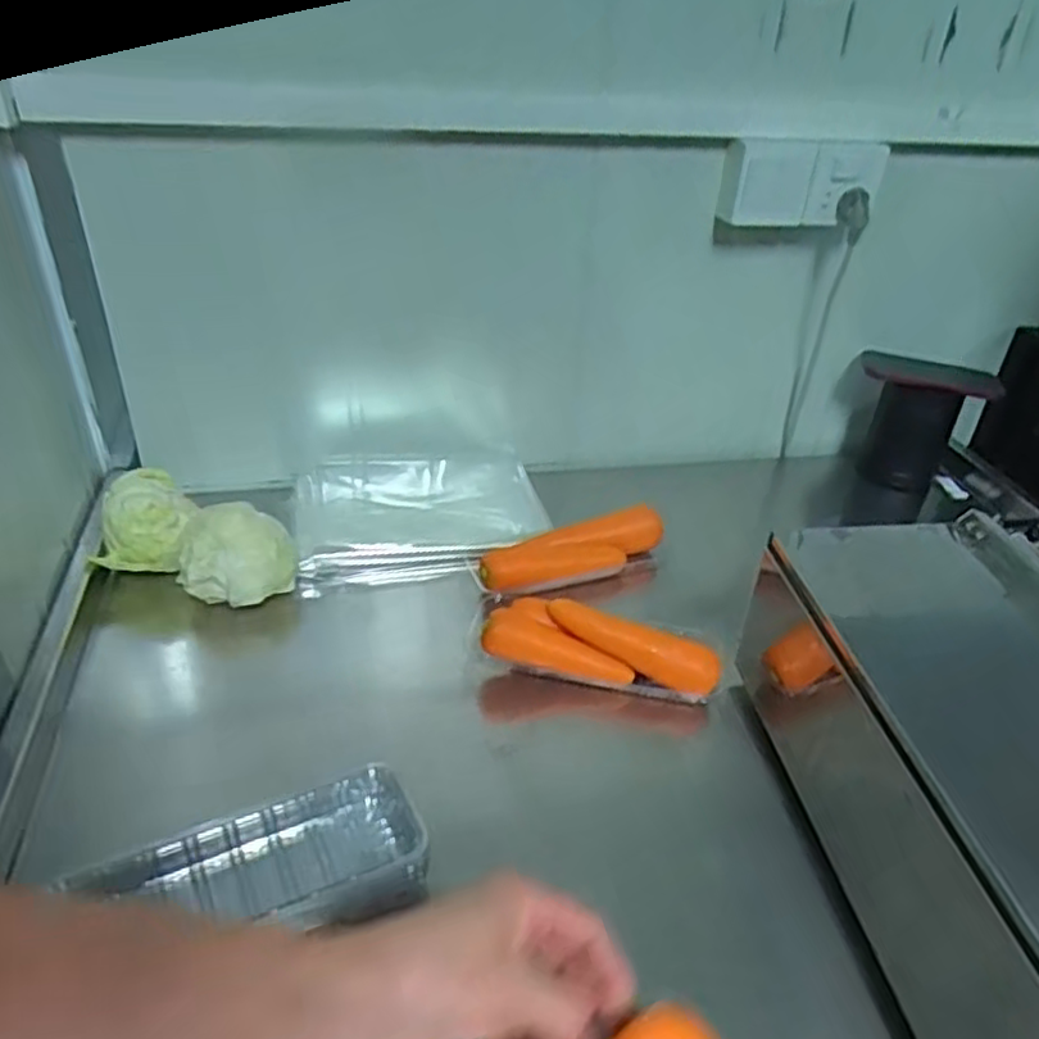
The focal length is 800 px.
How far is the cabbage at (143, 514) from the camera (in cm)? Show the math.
Edges: (100, 509), (197, 509)
Real span ≈ 9.8 cm
Span in pixels = 197 − 100 = 97 px
Depth = focal length × real span / span in pixels = 800 × 9.8 / 97 = 80.8 cm
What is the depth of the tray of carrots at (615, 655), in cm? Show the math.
Edges: (484, 619), (721, 675)
Real span ≈ 22.8 cm
Span in pixels = √((721 − 484)² + (675 − 619)²) = 244 px
Depth = focal length × real span / span in pixels = 800 × 22.8 / 244 = 74.8 cm
